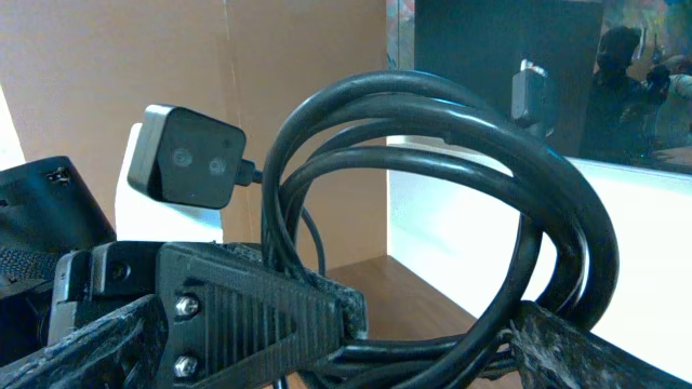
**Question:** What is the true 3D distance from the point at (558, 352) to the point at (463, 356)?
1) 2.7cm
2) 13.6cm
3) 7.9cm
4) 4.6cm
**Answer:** 1

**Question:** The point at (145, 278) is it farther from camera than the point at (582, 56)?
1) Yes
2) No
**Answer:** 2

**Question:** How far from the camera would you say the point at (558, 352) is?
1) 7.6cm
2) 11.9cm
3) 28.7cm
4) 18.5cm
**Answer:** 1

